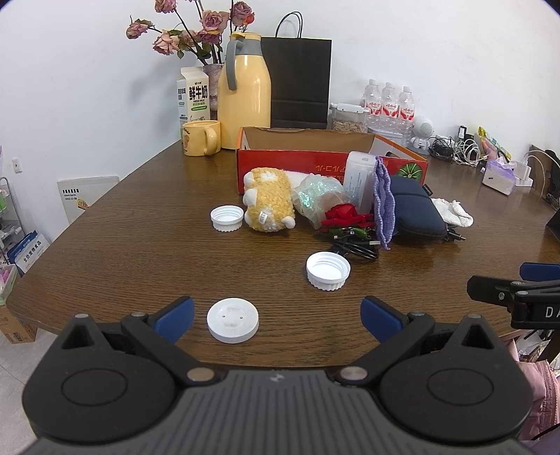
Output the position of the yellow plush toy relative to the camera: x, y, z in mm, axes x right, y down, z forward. (-9, -36, 280)
